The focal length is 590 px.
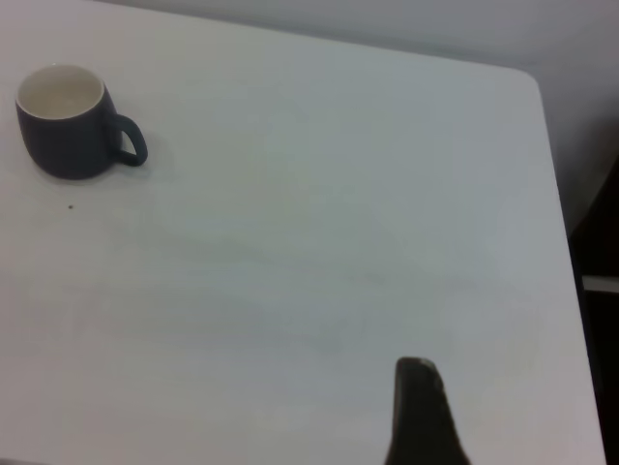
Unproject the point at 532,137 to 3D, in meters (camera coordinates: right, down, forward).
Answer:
(0.273, -0.120, 0.709)

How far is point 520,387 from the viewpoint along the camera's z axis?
0.53 metres

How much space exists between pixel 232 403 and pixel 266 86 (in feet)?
1.28

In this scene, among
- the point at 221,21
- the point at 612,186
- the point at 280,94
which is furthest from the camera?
the point at 612,186

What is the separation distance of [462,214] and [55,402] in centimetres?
43.2

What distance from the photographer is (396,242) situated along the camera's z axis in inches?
23.85

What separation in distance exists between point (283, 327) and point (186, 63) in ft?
1.22

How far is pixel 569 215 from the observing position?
3.489 feet

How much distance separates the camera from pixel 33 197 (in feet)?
1.96

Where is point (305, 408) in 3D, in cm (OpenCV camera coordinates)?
(0.1, 14.5, 50.1)

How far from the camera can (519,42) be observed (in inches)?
30.78

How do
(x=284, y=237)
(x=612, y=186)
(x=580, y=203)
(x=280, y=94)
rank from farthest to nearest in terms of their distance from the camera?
(x=580, y=203) → (x=612, y=186) → (x=280, y=94) → (x=284, y=237)

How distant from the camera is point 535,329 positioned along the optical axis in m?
0.56

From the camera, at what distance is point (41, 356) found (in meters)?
0.51

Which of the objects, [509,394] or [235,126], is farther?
[235,126]

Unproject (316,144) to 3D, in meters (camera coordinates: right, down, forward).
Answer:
(0.014, -0.106, 0.672)

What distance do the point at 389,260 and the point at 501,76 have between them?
1.101 ft

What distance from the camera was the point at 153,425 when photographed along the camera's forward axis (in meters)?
0.48

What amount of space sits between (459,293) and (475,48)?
385 mm

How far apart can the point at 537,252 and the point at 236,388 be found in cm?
33.9

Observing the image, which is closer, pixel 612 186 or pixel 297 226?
pixel 297 226

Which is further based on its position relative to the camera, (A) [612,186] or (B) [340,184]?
(A) [612,186]

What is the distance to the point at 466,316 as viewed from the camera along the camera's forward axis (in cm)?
56.5
